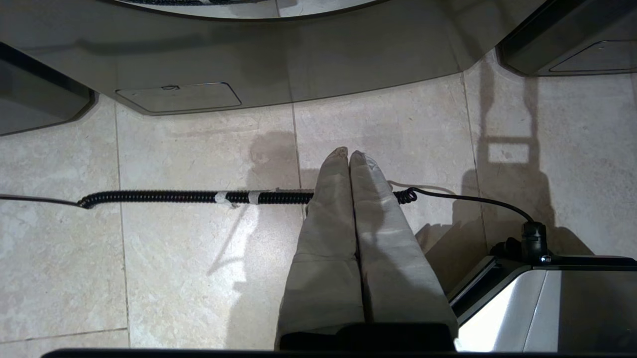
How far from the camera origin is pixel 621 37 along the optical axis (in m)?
0.47

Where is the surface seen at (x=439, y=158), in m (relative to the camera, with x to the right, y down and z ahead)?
(0.225, -0.042, 0.612)

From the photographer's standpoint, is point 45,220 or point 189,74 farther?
point 45,220

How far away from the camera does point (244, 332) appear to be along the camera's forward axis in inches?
23.10

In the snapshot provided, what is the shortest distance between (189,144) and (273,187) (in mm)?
174

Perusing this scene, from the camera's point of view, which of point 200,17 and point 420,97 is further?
point 420,97

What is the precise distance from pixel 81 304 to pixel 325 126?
549 millimetres

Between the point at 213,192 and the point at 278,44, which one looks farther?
the point at 213,192

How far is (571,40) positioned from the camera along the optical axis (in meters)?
0.49

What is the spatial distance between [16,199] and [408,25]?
28.54 inches

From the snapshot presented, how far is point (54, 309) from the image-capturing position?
0.58 meters

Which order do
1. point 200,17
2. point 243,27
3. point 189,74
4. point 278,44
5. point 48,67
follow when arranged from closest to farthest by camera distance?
point 200,17
point 243,27
point 278,44
point 189,74
point 48,67

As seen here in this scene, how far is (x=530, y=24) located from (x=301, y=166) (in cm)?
44.3

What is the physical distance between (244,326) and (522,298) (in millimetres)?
449

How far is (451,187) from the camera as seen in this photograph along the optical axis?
608mm

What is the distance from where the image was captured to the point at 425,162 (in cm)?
61.1

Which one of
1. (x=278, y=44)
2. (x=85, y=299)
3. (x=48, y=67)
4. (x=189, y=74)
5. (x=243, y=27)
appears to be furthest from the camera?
(x=85, y=299)

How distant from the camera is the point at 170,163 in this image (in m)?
0.60

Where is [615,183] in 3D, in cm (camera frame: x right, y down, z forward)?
(56.1, 0.4, 61.4)

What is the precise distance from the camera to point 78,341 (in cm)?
58.1

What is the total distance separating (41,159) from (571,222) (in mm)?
989

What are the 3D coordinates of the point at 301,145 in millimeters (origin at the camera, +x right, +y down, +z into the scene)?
(-32, -67, 609)

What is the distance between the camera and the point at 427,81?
61.9cm
